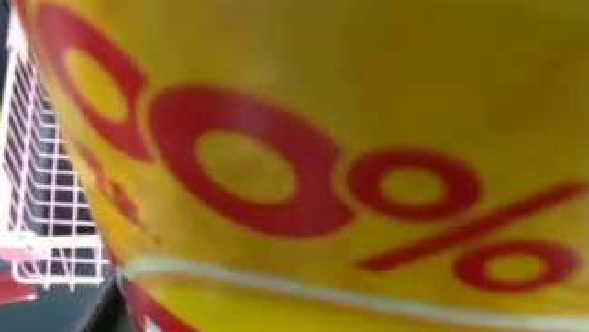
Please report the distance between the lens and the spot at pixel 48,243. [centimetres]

~46.9cm

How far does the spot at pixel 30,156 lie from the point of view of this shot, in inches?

~22.9in

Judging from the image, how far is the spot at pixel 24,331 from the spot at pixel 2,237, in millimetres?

~670mm

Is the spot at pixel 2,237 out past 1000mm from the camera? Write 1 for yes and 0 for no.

0

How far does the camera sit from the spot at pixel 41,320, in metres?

~1.053m

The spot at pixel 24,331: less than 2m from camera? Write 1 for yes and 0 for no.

1

